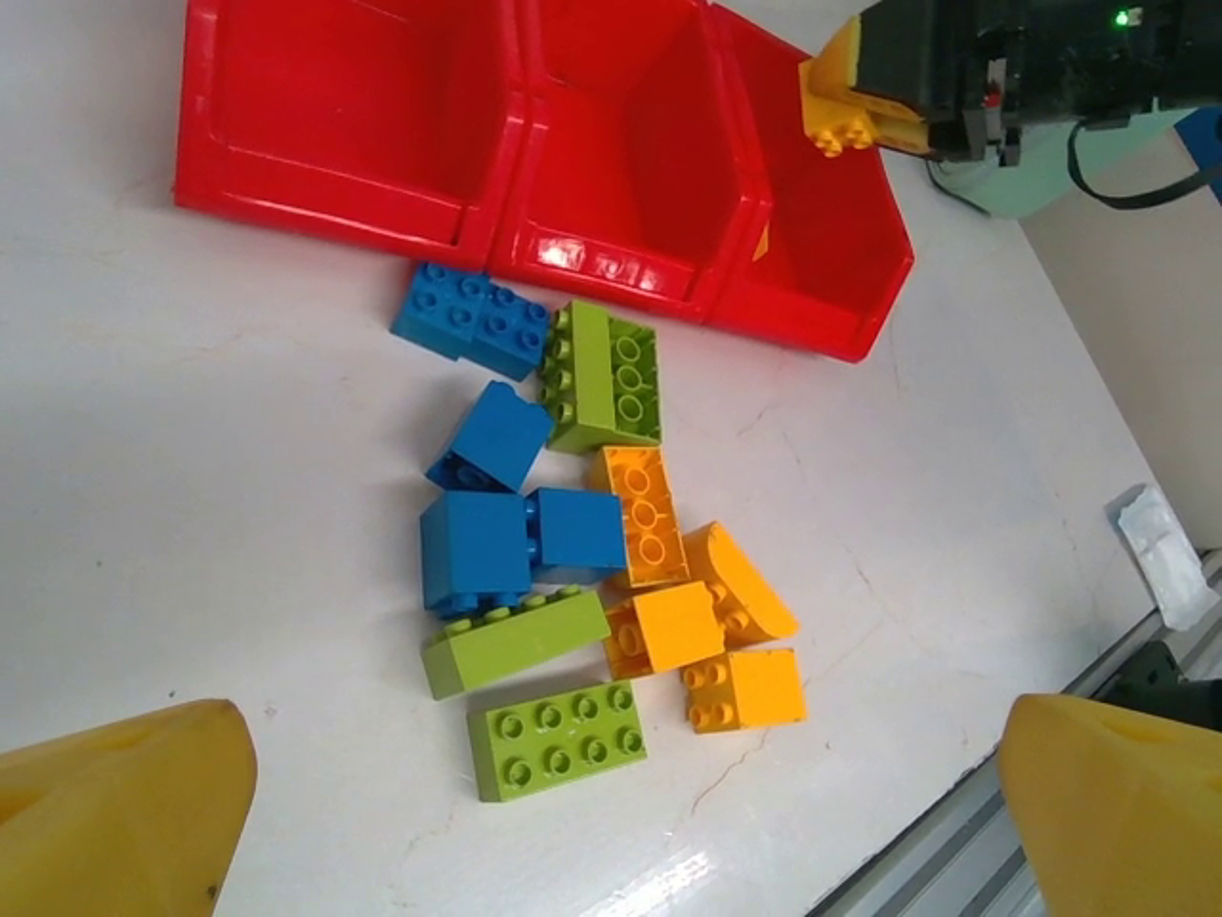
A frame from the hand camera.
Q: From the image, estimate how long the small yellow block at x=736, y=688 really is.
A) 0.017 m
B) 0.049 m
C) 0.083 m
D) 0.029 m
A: B
